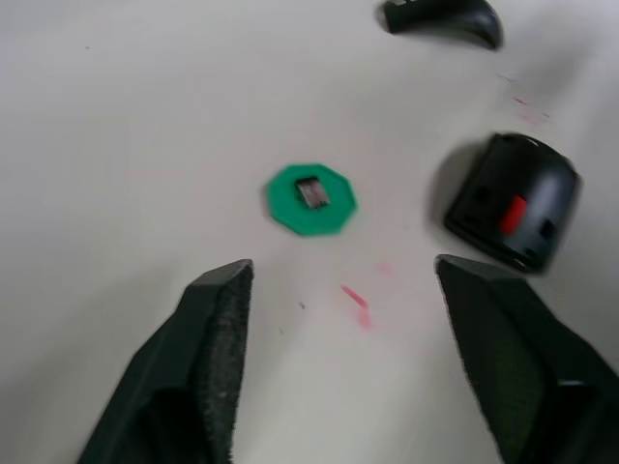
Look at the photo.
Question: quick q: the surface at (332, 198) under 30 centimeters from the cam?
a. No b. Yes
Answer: b.

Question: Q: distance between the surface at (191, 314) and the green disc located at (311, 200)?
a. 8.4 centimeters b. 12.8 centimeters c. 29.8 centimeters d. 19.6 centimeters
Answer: b.

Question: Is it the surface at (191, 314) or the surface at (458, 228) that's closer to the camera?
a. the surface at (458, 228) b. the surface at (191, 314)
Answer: b.

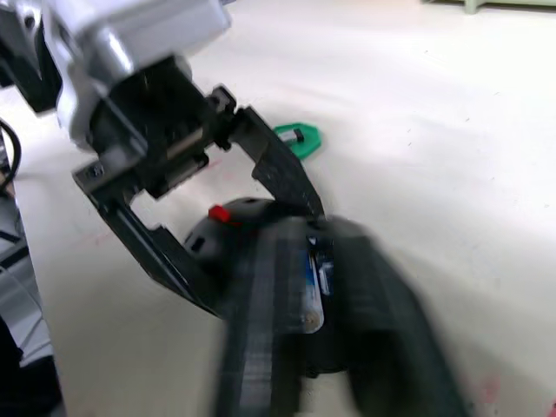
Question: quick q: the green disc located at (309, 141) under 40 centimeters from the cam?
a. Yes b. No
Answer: a.

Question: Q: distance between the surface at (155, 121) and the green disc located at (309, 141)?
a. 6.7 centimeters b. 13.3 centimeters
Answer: b.

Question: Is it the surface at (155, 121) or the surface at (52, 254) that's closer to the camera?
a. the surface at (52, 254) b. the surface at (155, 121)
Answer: b.

